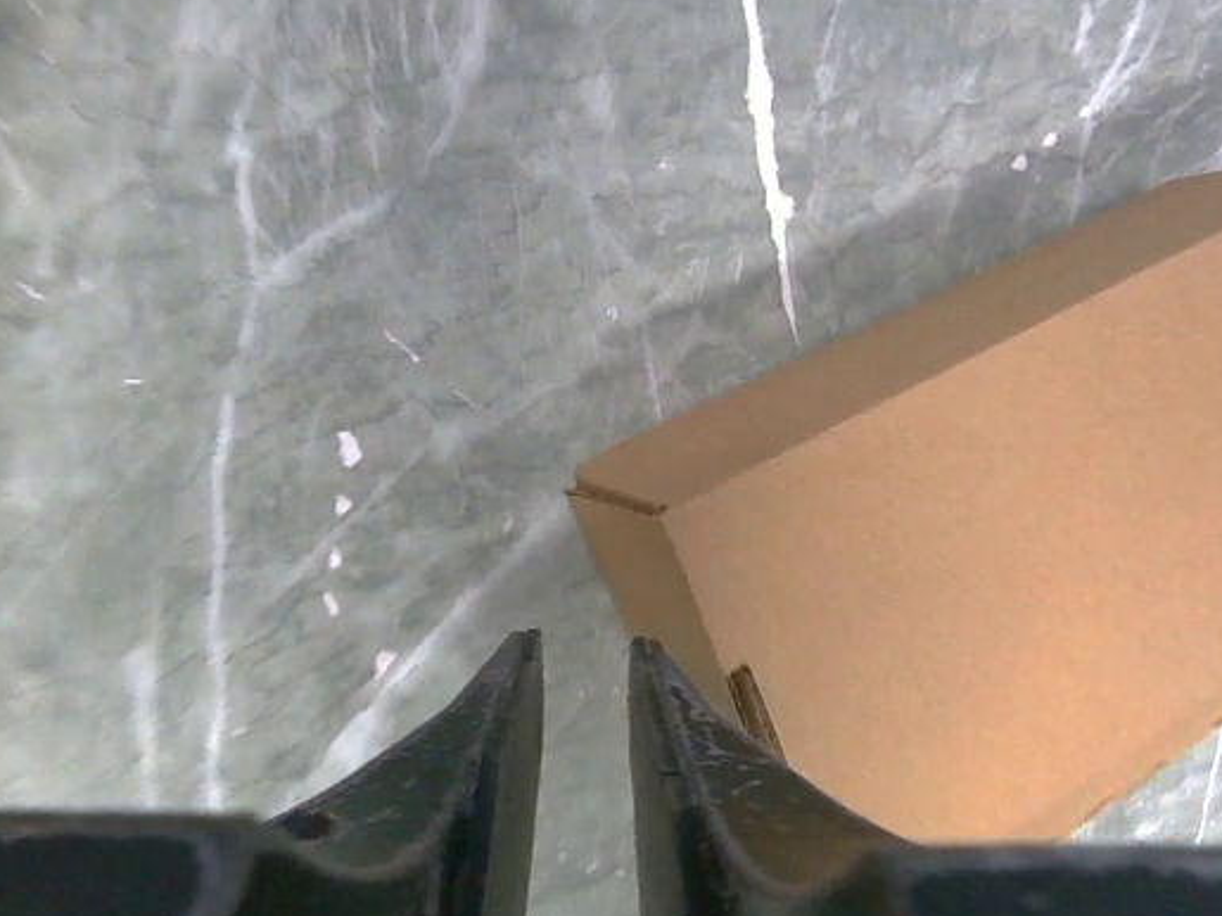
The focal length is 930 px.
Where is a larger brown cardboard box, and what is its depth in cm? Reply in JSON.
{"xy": [1019, 532], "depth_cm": 17.1}
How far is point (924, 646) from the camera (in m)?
0.17
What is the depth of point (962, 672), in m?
0.17
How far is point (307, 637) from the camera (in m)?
0.18
